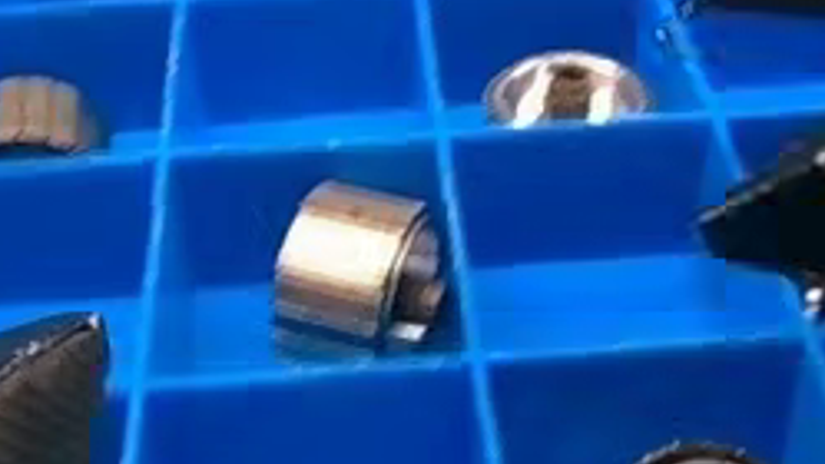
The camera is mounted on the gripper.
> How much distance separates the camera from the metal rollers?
roughly 21.9 centimeters
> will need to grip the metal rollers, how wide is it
roughly 3.0 centimeters
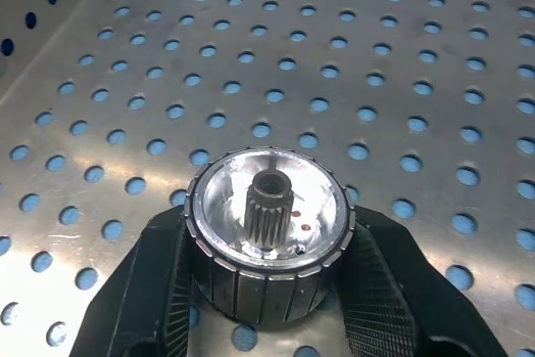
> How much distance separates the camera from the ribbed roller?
roughly 8.2 centimeters
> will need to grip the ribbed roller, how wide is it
roughly 3.3 centimeters
